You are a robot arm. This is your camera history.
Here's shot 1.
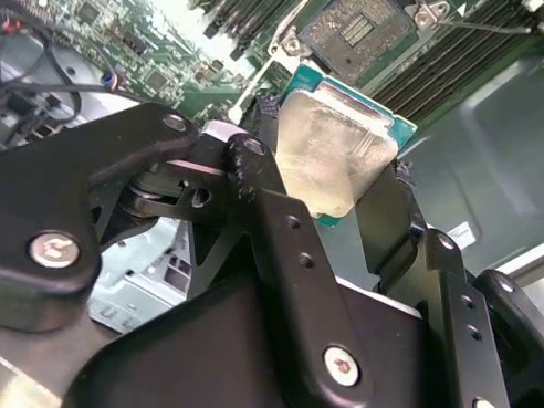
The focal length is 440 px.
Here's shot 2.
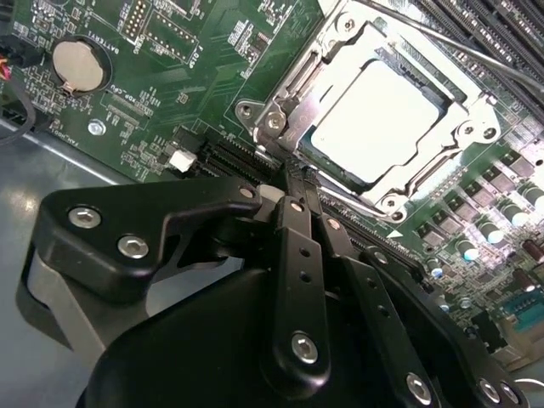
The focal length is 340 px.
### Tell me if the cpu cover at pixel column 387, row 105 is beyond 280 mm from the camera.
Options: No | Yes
No

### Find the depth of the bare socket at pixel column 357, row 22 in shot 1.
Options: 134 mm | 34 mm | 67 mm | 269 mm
269 mm

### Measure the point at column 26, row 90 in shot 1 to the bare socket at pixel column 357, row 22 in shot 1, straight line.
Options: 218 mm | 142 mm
218 mm

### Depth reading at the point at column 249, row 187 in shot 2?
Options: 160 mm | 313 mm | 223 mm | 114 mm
114 mm

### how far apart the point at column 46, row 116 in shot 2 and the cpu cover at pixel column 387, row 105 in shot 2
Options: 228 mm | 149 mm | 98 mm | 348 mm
149 mm

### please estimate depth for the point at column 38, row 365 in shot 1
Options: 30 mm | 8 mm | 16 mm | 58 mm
58 mm

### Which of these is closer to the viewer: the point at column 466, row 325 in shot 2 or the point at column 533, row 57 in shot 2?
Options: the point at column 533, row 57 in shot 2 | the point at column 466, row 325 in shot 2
the point at column 533, row 57 in shot 2

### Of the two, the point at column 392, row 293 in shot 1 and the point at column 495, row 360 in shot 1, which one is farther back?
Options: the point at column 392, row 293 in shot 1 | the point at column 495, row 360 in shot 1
the point at column 392, row 293 in shot 1

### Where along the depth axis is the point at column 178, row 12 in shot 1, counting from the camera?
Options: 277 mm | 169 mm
277 mm

